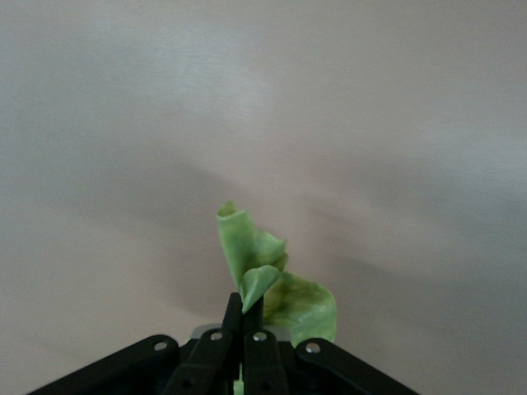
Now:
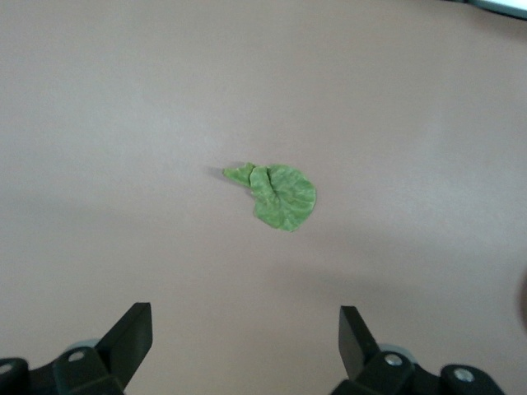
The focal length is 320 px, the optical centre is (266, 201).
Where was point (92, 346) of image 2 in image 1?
on the gripper
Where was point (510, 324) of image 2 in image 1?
out of view
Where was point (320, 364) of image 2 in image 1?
out of view
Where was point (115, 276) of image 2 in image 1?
out of view
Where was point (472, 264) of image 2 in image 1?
out of view
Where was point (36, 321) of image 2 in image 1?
out of view
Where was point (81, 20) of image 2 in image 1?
out of view
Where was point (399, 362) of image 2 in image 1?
on the gripper
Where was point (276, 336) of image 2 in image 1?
out of view
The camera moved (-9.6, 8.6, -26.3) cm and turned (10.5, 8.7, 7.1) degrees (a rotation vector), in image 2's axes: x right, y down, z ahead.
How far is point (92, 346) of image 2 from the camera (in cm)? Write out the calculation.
Same point in image 1: it moves with the camera, so can't triangulate
Depth ≈ 11.4 cm
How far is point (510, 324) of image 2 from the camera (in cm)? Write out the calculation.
Same point in image 1: out of view, so can't triangulate
Depth ≈ 51.5 cm
